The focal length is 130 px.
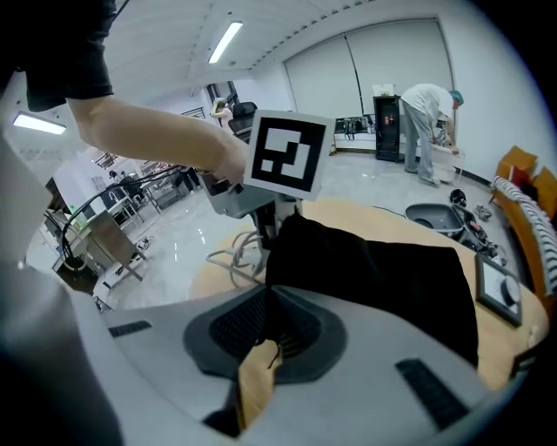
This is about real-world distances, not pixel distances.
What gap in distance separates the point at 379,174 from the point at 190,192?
3822 mm

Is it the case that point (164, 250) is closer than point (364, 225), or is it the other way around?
point (364, 225)

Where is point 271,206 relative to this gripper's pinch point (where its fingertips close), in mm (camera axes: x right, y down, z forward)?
(6, -68, 16)

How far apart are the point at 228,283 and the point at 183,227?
5.941ft

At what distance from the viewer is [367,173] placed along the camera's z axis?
145.4 cm

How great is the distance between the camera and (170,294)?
83.4cm

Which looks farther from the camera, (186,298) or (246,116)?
(246,116)

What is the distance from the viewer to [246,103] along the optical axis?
4.260ft

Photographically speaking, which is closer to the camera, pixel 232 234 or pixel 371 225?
pixel 371 225

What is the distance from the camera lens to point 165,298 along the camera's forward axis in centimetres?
81.3

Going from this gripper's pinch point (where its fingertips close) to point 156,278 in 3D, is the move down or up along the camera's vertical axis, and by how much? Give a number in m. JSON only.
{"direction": "down", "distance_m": 0.508}

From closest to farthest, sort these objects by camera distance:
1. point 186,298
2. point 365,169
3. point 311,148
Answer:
point 311,148 → point 186,298 → point 365,169

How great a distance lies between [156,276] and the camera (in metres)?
1.02

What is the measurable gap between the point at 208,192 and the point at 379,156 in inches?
108.87

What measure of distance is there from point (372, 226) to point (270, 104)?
4592 millimetres

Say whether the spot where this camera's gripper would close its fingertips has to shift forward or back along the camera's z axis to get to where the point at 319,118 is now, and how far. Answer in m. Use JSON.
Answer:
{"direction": "back", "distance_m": 0.030}

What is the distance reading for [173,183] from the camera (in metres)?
2.85

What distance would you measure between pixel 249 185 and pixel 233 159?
4.2 cm

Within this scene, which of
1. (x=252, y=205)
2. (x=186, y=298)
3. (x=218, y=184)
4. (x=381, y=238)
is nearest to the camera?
(x=252, y=205)

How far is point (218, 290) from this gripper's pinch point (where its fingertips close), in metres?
0.20

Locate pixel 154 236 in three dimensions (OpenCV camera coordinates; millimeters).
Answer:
(-1947, 237, 1752)

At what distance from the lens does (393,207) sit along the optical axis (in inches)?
34.09

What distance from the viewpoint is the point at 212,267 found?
0.979 ft

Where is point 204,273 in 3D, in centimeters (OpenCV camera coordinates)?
(-16.5, 12.7, 29.0)

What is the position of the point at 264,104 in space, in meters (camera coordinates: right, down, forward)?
(-0.231, -3.711, 3.296)

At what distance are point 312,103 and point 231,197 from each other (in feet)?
12.60

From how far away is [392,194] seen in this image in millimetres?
994
